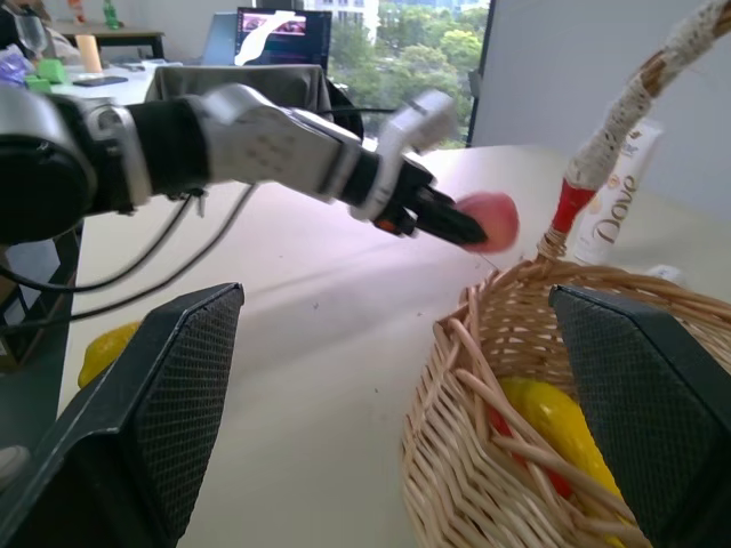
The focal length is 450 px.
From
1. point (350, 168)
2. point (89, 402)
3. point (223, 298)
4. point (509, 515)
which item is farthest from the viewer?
point (350, 168)

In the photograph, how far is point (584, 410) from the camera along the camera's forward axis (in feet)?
0.29

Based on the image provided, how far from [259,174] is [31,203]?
0.407 feet

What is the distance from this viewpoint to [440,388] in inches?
7.39

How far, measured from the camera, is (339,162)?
30.6 cm

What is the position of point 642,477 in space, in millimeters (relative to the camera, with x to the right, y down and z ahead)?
(44, 32, 70)

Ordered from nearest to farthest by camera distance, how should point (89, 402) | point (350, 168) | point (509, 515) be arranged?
point (89, 402) → point (509, 515) → point (350, 168)

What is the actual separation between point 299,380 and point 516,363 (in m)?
0.14

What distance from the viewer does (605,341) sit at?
8.0 centimetres

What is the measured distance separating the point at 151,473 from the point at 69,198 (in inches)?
8.24

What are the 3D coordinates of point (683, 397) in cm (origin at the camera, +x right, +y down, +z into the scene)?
(4.4, 1.7, 6.1)

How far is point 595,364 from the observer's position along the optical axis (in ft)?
0.27

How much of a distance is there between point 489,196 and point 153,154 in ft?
0.78

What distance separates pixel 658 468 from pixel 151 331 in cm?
7.9

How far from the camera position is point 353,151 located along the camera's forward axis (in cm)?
30.7

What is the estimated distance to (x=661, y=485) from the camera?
2.57 inches

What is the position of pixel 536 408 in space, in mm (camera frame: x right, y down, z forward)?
(95, 74, 246)

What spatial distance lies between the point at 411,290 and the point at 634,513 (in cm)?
34.4

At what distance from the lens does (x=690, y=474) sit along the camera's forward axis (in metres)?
0.06

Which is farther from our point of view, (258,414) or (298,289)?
(298,289)

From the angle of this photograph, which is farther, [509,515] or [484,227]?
[484,227]

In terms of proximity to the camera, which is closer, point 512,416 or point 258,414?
point 512,416

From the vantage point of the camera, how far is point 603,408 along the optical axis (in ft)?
0.26
